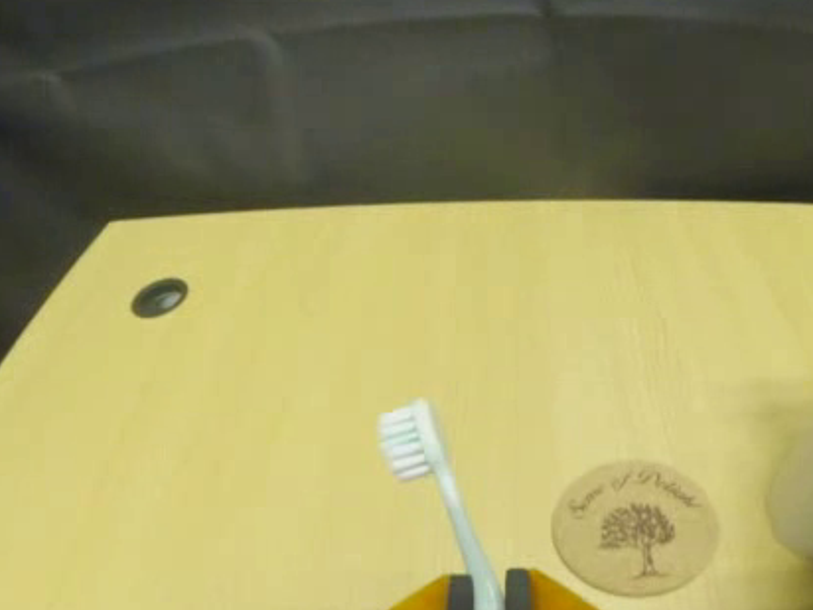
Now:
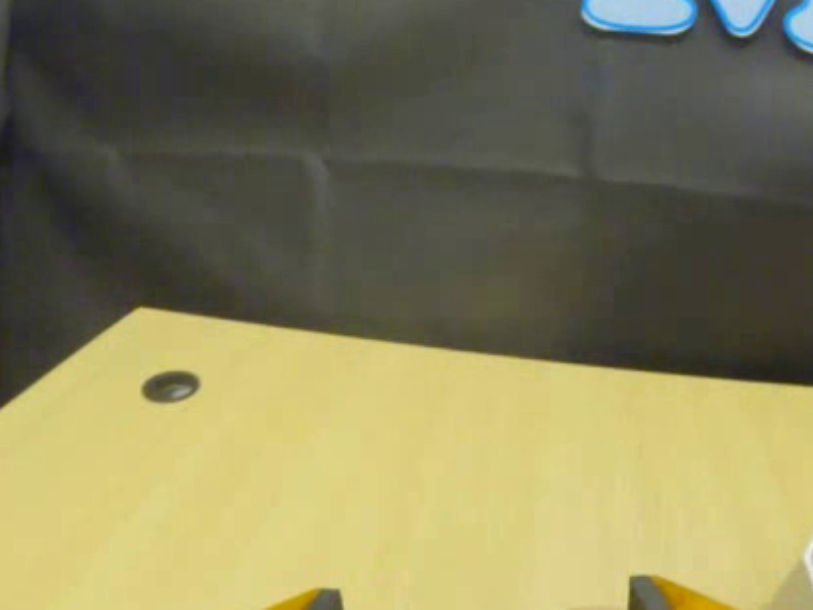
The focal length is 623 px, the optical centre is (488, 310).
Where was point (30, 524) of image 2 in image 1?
[67, 469]
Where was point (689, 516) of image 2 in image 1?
[694, 354]
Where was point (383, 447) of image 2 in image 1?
[387, 318]
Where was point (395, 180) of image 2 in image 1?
[348, 46]
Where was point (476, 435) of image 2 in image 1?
[475, 293]
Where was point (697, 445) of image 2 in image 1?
[692, 280]
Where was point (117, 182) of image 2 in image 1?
[65, 103]
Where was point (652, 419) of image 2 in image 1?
[644, 258]
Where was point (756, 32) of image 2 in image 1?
out of view
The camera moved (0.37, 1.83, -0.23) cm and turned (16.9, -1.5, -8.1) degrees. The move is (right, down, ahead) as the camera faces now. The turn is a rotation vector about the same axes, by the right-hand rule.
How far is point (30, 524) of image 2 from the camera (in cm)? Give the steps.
Same point in image 1: (67, 469)
Lens distortion: too large to triangulate
Depth ≈ 34.1 cm
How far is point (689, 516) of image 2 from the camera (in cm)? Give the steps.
Same point in image 1: (694, 354)
Lens distortion: too large to triangulate
Depth ≈ 43.4 cm
